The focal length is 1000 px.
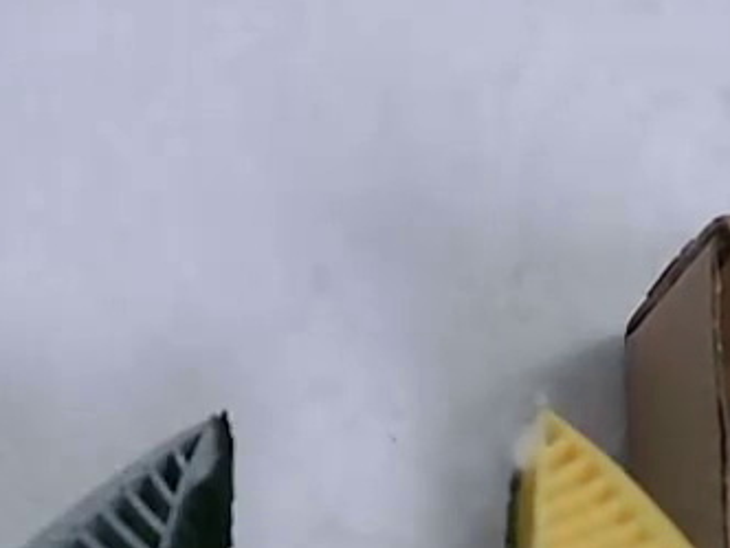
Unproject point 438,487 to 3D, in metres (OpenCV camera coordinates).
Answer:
(0.014, 0.041, 0.196)

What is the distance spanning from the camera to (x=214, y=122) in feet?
0.714

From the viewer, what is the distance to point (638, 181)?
0.222m

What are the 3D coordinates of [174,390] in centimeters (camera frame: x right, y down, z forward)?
(-3.8, 2.3, 19.7)

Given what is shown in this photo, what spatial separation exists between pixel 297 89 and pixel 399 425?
0.078 metres

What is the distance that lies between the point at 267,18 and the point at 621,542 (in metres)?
0.152

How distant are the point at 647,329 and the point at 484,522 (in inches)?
1.88

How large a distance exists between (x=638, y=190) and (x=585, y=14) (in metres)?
0.044

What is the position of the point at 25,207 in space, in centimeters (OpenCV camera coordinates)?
(-7.2, -1.4, 20.7)

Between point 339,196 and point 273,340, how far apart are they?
3.5 cm

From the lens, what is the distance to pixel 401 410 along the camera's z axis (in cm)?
20.0

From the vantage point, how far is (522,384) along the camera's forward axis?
0.671 feet

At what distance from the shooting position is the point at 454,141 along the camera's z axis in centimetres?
22.1

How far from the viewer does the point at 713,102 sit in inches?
9.06

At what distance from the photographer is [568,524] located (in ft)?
0.385

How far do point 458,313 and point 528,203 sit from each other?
30mm

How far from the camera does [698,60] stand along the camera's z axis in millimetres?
233

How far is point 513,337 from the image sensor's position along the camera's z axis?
20.8 centimetres
